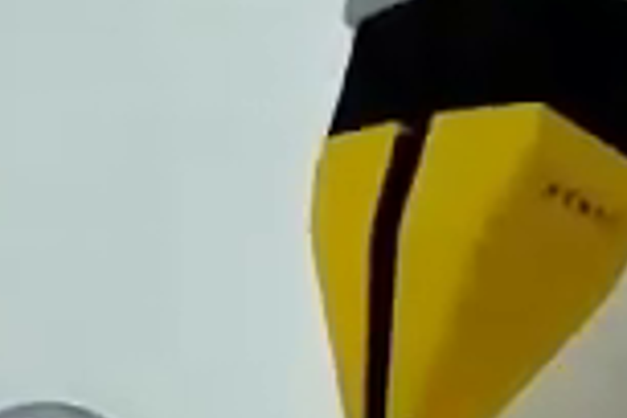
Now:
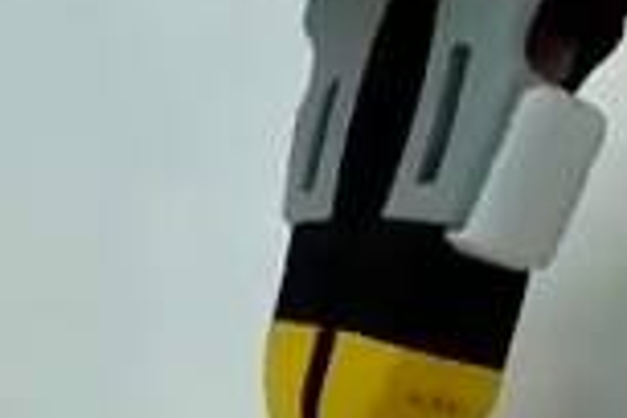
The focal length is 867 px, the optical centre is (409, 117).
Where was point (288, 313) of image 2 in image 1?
[350, 125]
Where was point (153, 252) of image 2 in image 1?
[185, 128]
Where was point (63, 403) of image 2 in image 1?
[61, 273]
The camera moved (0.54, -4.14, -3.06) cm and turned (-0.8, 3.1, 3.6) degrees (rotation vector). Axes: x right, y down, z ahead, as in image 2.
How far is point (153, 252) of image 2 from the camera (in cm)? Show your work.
Same point in image 1: (185, 128)
Lens distortion: too large to triangulate
Depth by eye ≈ 28.3 cm
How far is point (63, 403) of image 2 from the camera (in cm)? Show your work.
Same point in image 1: (61, 273)
Lens distortion: too large to triangulate
Depth by eye ≈ 22.8 cm
